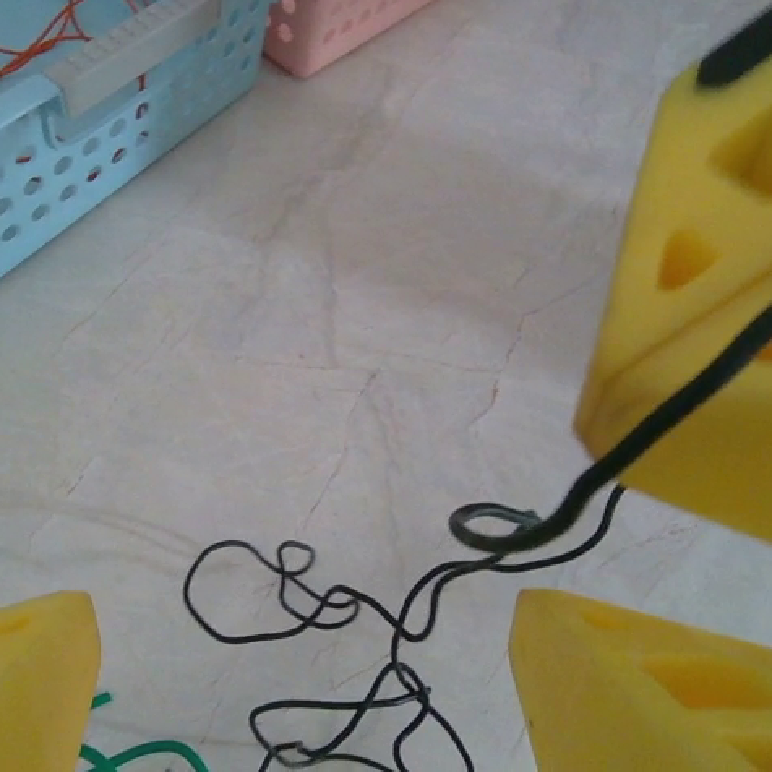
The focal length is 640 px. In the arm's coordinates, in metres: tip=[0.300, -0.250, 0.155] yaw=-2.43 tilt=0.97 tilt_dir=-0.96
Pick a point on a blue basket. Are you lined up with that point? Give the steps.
Blue basket: pixel (33, 148)
Where the gripper would land if it went straight down: (241, 688)
Gap right in the picture: about -0.085 m
Gap up in the picture: about 0.167 m
Picture right, in the arm's axes = (cos(yaw), sin(yaw)) = (cos(-2.43), sin(-2.43)) = (-0.757, -0.653)
Picture up, in the arm's axes = (-sin(yaw), cos(yaw)) = (0.653, -0.757)
Move = gap right * picture right + gap up * picture up = -0.085 * (-0.757, -0.653) + 0.167 * (0.653, -0.757) = (0.173, -0.071) m
Goal = tip + move = (0.300, -0.250) + (0.173, -0.071) = (0.473, -0.321) m
Length of the move = sqrt(0.173^2 + (-0.071)^2) = 0.187 m
Lined up (within 0.02 m)? 0.187 >= 0.02, so no
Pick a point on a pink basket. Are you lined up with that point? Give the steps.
Pink basket: pixel (313, 26)
Where the gripper would land if it went straight down: (241, 688)
Gap right in the picture: about 0.020 m
Gap up in the picture: about 0.291 m
Picture right, in the arm's axes = (cos(yaw), sin(yaw)) = (cos(-2.43), sin(-2.43)) = (-0.757, -0.653)
Picture up, in the arm's axes = (-sin(yaw), cos(yaw)) = (0.653, -0.757)
Move = gap right * picture right + gap up * picture up = 0.020 * (-0.757, -0.653) + 0.291 * (0.653, -0.757) = (0.175, -0.233) m
Goal = tip + move = (0.300, -0.250) + (0.175, -0.233) = (0.475, -0.483) m
Length of the move = sqrt(0.175^2 + (-0.233)^2) = 0.291 m
Lined up (within 0.02 m)? 0.291 >= 0.02, so no
